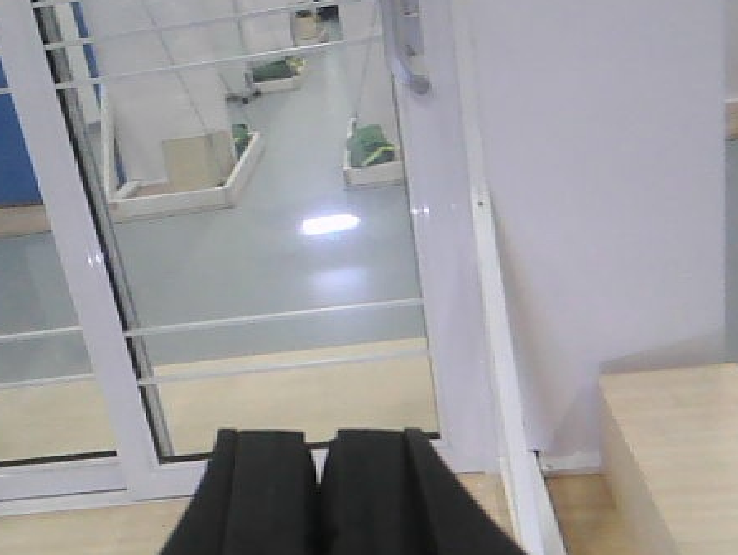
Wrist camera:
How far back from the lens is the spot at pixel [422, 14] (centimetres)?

133 centimetres or so.

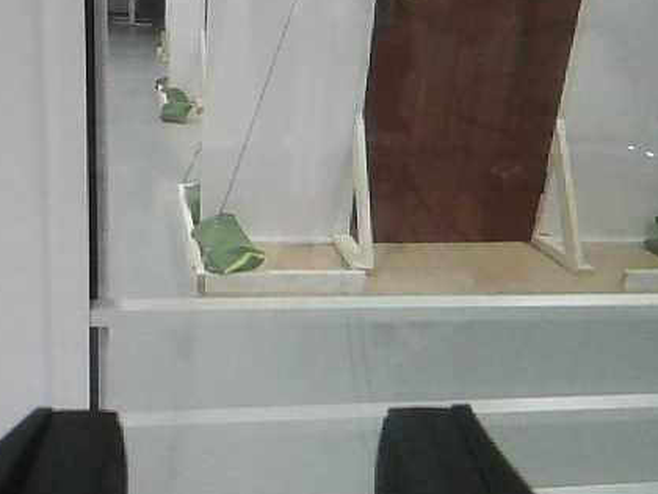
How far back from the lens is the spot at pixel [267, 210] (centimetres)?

39 centimetres or so.

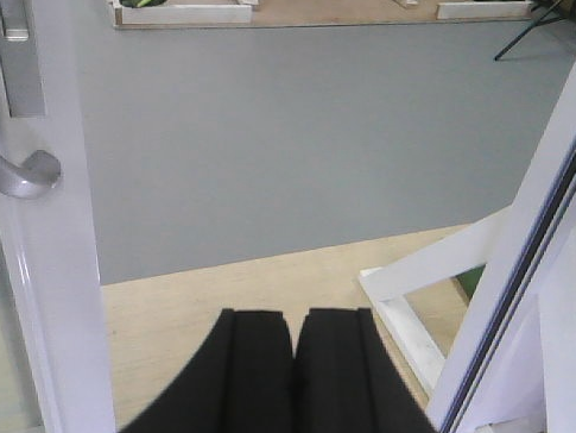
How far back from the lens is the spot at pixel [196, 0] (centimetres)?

295 centimetres or so.

